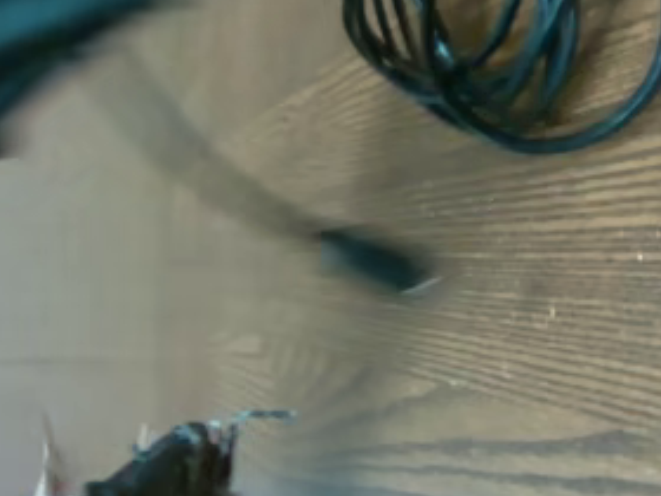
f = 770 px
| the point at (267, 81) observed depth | 57.4 cm. |
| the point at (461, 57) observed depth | 28.3 cm. |
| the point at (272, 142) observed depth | 54.8 cm. |
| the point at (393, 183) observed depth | 35.0 cm. |
